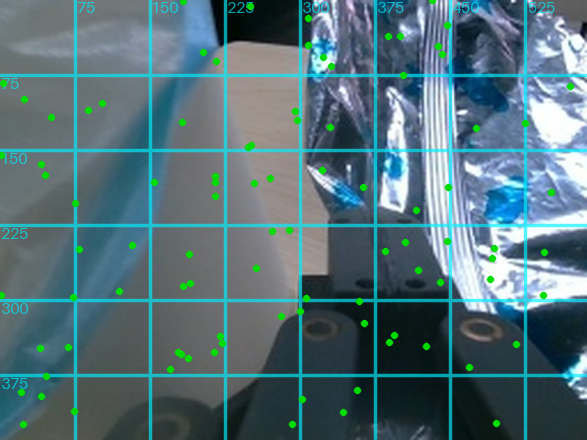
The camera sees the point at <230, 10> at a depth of 162.2cm.
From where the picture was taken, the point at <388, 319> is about 7.7cm away.
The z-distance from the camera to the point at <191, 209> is 22.2cm.
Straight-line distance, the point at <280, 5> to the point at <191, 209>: 148.3cm.
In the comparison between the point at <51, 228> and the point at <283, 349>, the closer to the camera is the point at <283, 349>.
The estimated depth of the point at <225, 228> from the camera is 24.7cm.
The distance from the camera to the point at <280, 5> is 154.9cm.
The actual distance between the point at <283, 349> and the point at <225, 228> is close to 18.5cm.
